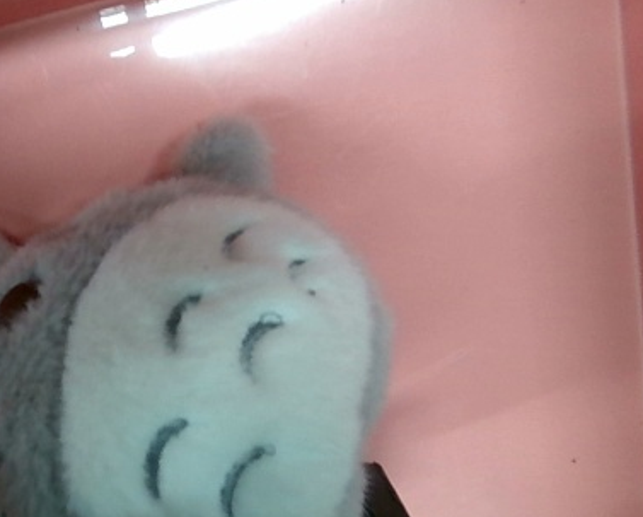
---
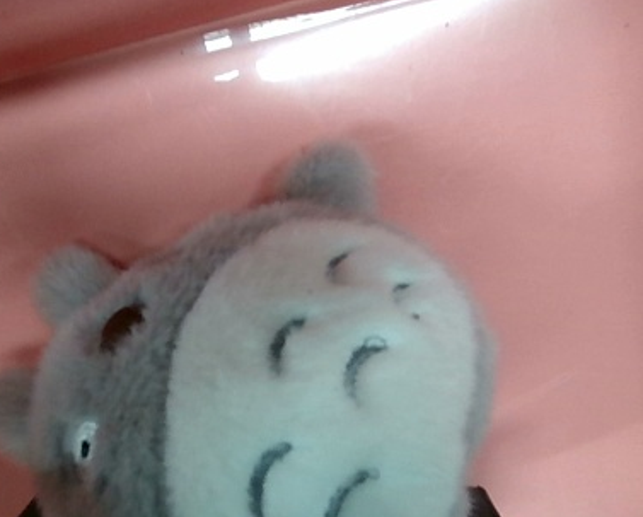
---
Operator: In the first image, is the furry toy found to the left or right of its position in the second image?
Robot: Left
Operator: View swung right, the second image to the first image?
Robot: Yes
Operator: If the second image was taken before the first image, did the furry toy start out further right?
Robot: Yes
